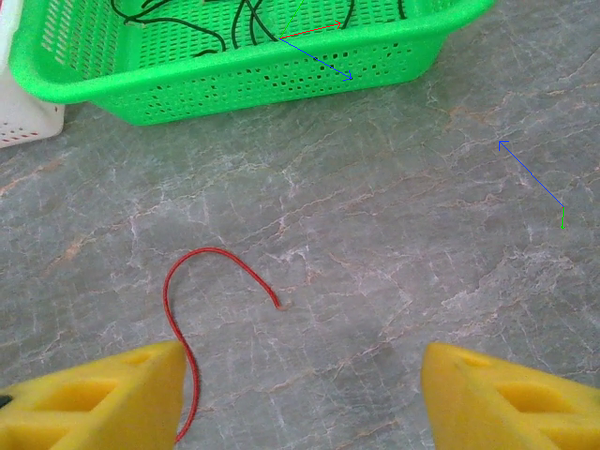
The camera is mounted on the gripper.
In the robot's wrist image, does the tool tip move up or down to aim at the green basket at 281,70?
up
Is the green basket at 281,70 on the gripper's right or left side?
left
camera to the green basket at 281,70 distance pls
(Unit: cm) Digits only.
27.5
